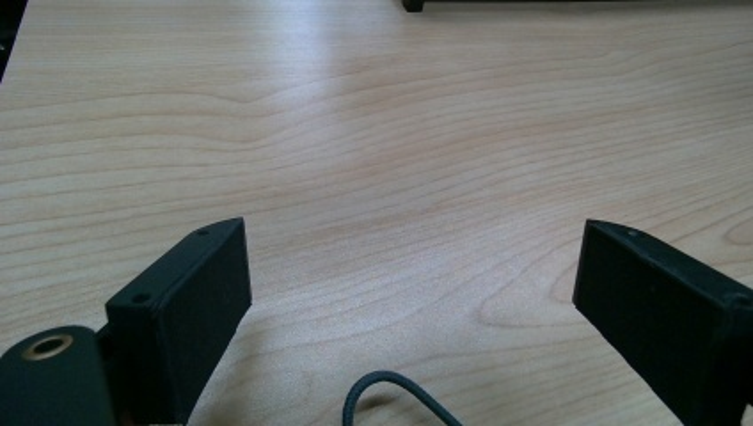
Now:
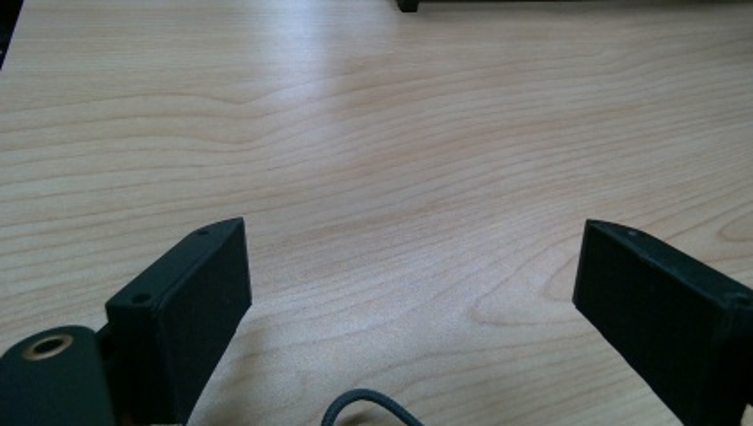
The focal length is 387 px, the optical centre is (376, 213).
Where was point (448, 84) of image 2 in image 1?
[453, 84]
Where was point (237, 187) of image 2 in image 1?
[242, 186]
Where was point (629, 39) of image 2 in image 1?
[634, 41]
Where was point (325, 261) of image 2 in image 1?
[331, 262]
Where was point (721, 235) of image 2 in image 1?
[727, 238]
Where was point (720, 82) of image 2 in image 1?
[725, 84]
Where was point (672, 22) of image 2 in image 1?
[677, 23]
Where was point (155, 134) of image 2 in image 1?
[160, 132]
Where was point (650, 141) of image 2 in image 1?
[656, 143]
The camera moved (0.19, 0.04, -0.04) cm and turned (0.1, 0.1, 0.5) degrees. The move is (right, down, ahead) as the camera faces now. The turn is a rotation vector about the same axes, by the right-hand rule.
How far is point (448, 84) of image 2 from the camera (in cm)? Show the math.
Match in image 1: (453, 84)
Lens distortion: small
Corrected for the turn = (453, 84) rotated by (-0.1, -0.1, -0.5) degrees = (451, 84)
Disparity in x = 451 - 448 = 3 px, too small to triangulate
Depth by eye: about 19.5 cm
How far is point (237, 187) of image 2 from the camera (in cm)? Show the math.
Match in image 1: (242, 186)
Lens distortion: small
Corrected for the turn = (242, 186) rotated by (-0.1, -0.1, -0.5) degrees = (241, 188)
Disparity in x = 241 - 237 = 4 px, too small to triangulate
Depth by eye: about 13.9 cm
